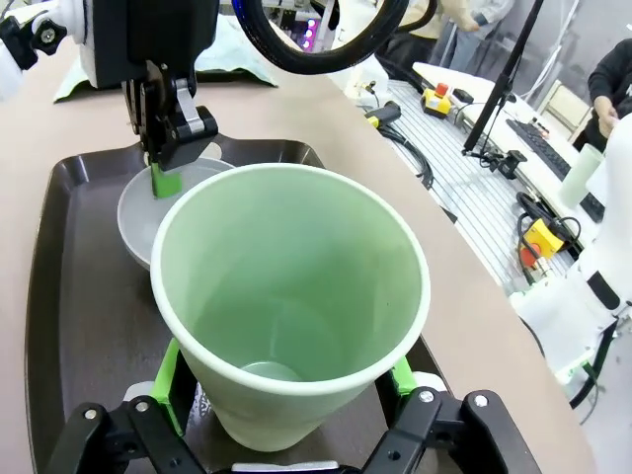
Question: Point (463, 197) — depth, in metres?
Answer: It's roughly 0.74 metres from the lens.

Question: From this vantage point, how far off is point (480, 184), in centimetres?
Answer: The depth is 80 centimetres.

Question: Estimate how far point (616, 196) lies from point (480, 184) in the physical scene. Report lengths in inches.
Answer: About 20 inches, straight-line.

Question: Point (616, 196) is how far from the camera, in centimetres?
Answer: Estimated at 32 centimetres.

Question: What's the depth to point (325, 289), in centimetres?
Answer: Roughly 15 centimetres from the viewpoint.

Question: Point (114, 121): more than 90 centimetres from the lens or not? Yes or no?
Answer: No.

